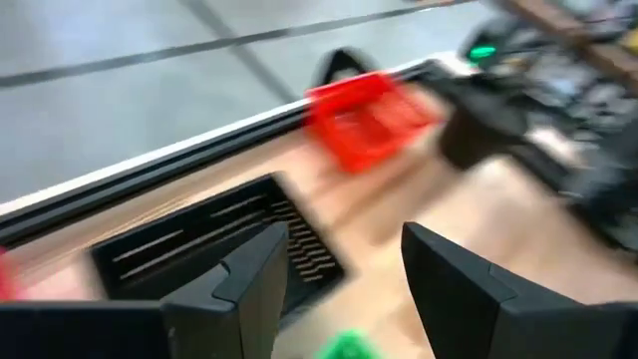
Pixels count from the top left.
Distance the end effector must still advance to draw level with the black basket @ (158, 255)?
(A) 51.6 inches
(B) 25.3 inches
(C) 12.4 inches
(D) 6.0 inches
Answer:
(D)
If I'm looking through this camera, how far away is the red basket @ (366, 119)?
(A) 31.7 inches
(B) 20.0 inches
Answer:
(B)
Please check if the fingers are aligned to the red basket @ (366, 119) within 1 inch.
(A) Yes
(B) No
Answer:
(B)
